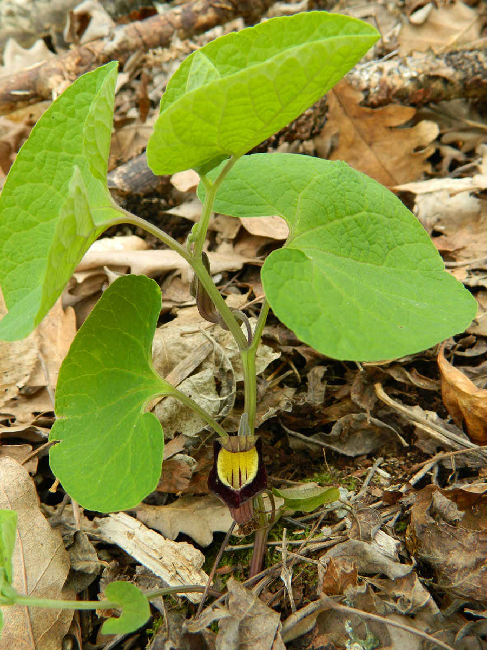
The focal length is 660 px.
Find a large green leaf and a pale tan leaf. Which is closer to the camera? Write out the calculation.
Large green leaf: pixel (347, 259), depth ≈ 18.7 cm
Pale tan leaf: pixel (376, 137), depth ≈ 34.0 cm
Comparison: 18.7 < 34.0
Closer to the camera: large green leaf
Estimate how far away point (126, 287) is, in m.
0.195
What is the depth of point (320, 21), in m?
0.159
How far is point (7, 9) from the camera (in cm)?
46.9
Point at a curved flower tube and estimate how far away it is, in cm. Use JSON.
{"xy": [237, 474], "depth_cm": 18.5}
